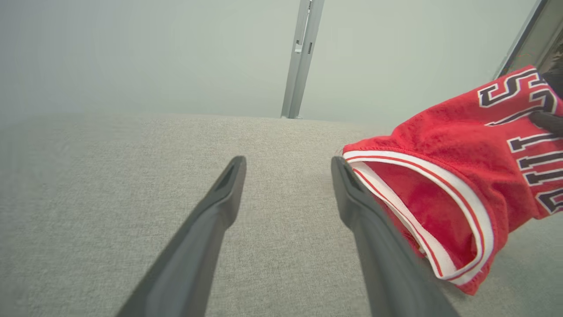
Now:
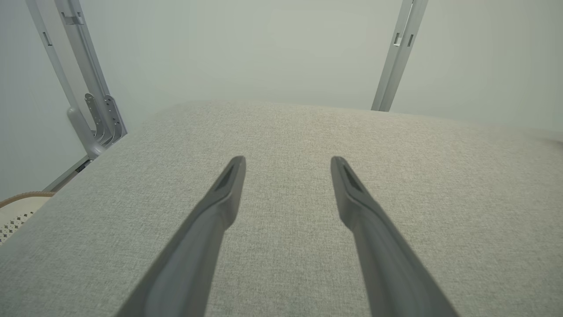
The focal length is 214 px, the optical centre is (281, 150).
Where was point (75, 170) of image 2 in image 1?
out of view
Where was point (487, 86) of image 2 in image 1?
[377, 91]
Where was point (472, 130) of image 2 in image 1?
[358, 134]
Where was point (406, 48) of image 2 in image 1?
[307, 55]
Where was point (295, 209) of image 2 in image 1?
[145, 257]
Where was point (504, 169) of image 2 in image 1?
hidden
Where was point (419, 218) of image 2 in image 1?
[292, 240]
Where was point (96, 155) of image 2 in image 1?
out of view
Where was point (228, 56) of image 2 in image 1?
[113, 58]
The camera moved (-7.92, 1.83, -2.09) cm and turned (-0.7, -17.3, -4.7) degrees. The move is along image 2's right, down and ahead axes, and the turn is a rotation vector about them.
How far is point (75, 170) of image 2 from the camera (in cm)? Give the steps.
Same point in image 1: out of view, so can't triangulate
Depth by eye ≈ 66.6 cm
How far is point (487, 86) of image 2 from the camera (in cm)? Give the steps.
Same point in image 1: (377, 91)
Lens distortion: too large to triangulate
Depth by eye ≈ 72.1 cm
